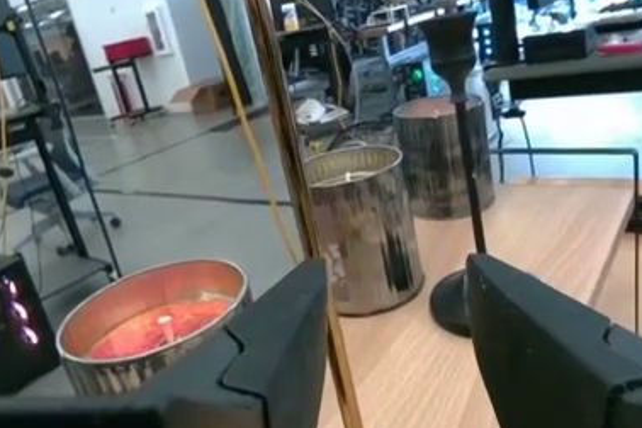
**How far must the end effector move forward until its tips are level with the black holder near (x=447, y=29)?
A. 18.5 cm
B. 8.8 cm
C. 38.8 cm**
A.

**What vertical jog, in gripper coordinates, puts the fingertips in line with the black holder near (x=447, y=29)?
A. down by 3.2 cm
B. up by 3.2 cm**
B.

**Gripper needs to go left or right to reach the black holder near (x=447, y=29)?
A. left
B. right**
B.

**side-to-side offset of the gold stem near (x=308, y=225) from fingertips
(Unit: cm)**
left by 1.9 cm

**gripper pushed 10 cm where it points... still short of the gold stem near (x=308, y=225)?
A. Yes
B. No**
B.

